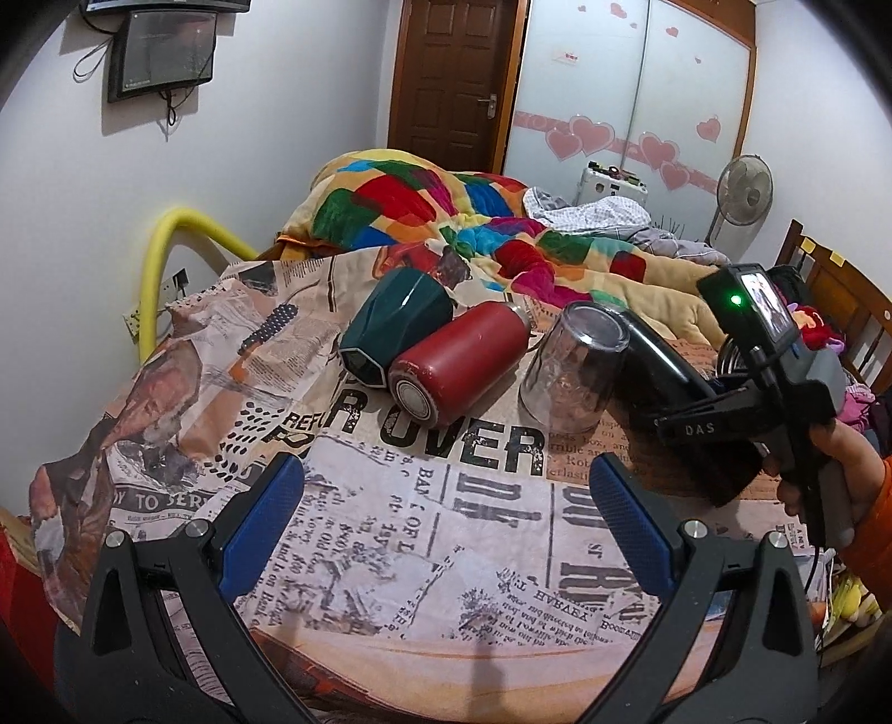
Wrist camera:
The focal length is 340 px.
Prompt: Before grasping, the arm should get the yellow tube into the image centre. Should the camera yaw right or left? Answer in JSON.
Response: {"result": "left"}

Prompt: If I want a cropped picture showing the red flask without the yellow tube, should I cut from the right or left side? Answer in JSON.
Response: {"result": "left"}

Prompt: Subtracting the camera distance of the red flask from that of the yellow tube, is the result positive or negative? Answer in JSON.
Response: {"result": "positive"}

